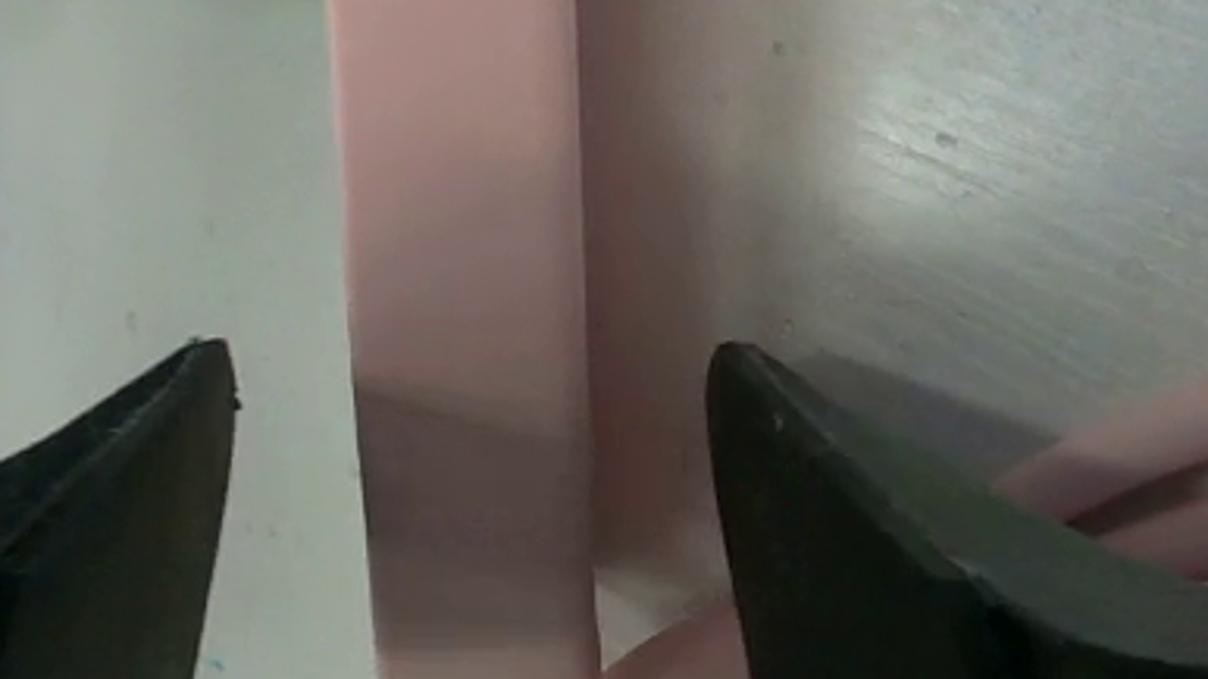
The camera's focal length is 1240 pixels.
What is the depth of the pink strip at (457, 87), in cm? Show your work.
Actual span ≈ 2.6 cm
Opposite edges: (337, 92), (575, 84)
Apparent span = sqrt((575 - 337)^2 + (92 - 84)^2) = 238 px
Distance from the camera = focal length * actual span / apparent span = 1240 * 2.6 / 238 = 13.5 cm
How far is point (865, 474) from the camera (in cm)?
10.0
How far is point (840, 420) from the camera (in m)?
0.114
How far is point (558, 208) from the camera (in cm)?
14.1
